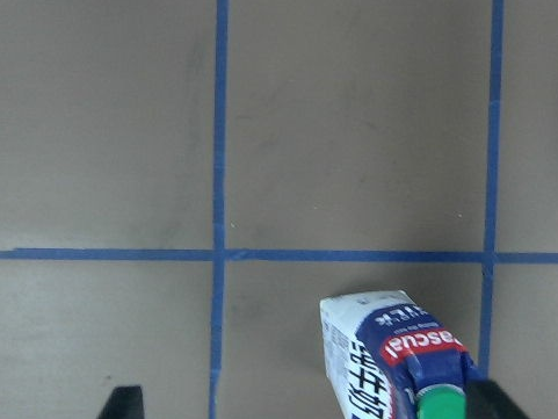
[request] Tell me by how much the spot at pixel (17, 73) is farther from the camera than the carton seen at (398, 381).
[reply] Looks like 15 cm.
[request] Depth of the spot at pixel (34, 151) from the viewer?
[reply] Roughly 45 cm.
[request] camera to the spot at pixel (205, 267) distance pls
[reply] The depth is 47 cm.
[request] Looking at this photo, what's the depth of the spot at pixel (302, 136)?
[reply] I'd say 46 cm.
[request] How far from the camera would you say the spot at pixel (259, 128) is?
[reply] Its depth is about 46 cm.
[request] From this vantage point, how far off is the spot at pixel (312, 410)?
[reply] Somewhere near 48 cm.
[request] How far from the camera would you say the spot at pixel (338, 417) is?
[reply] 49 cm, roughly.
